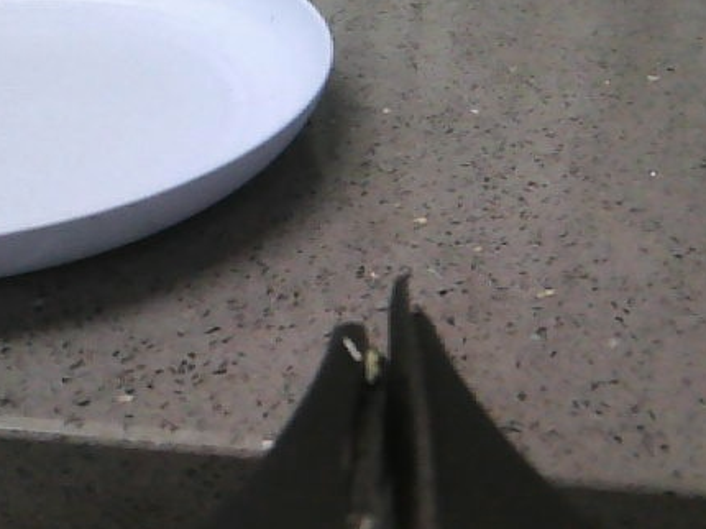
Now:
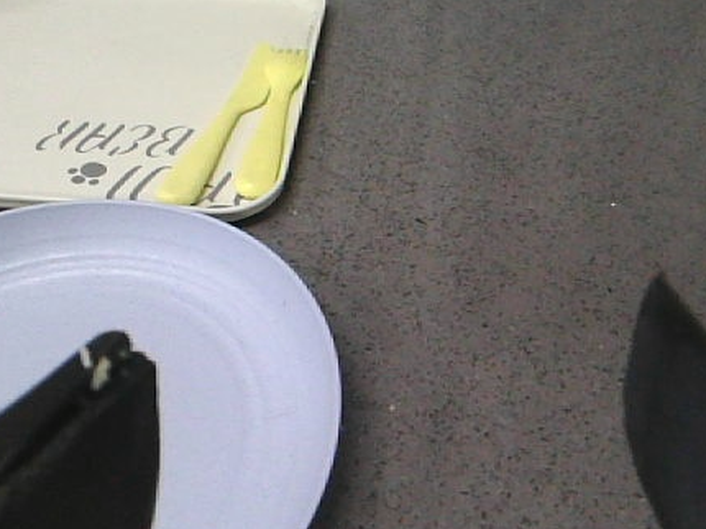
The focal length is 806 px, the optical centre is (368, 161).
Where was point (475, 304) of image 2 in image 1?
[473, 54]
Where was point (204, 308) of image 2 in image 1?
[186, 37]
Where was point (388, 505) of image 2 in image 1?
[382, 169]
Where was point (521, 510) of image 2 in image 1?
[527, 177]
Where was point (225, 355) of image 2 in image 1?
[207, 67]
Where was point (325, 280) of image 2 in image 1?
hidden
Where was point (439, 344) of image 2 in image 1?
[435, 76]
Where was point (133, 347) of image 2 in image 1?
on the gripper
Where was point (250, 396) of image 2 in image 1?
[233, 92]
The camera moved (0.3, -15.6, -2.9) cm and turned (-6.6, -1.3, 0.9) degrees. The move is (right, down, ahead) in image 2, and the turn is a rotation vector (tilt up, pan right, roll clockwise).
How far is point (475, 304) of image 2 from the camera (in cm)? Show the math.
Same point in image 1: (473, 54)
Lens distortion: small
Without the rotation = (473, 54) rotated by (6.6, 1.3, -0.9) degrees = (492, -45)
Shift in y = -45 - 304 = -349 px
Pixels from centre = -45 - 161 = -206 px
Depth = (focal length * move down - pixels from centre * move ahead) / shift = (806 * (-15.6) - (-206) * (-2.9)) / (-349) = (-12573.6 - 597.4) / (-349) = -13171 / (-349) = 37.7 cm
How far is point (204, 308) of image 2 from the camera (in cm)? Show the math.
Same point in image 1: (186, 37)
Lens distortion: small
Without the rotation = (186, 37) rotated by (6.6, 1.3, -0.9) degrees = (198, -57)
Shift in y = -57 - 308 = -365 px
Pixels from centre = -57 - 161 = -218 px
Depth = (focal length * move down - pixels from centre * move ahead) / shift = (806 * (-15.6) - (-218) * (-2.9)) / (-365) = (-12573.6 - 632.2) / (-365) = -13205.8 / (-365) = 36.2 cm
